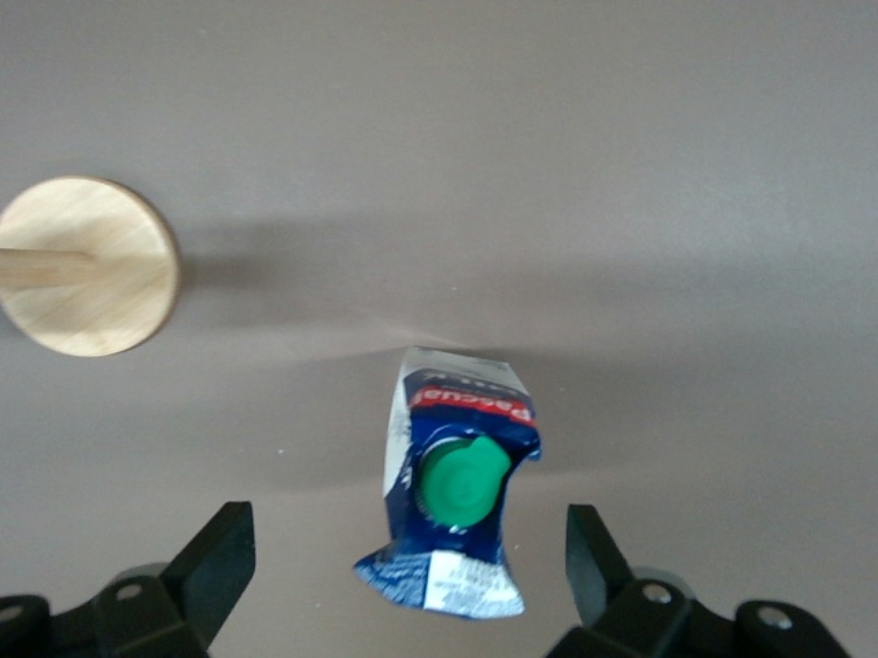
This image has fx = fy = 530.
Prompt: Looking at the smooth green plastic cap @ (461,473), how wide is it?
A) 16 millimetres
B) 30 millimetres
Response: B) 30 millimetres

Prompt: How much distance separates the camera from the smooth green plastic cap @ (461,473)?
A) 312 millimetres
B) 506 millimetres
C) 821 millimetres
D) 192 millimetres
Response: D) 192 millimetres

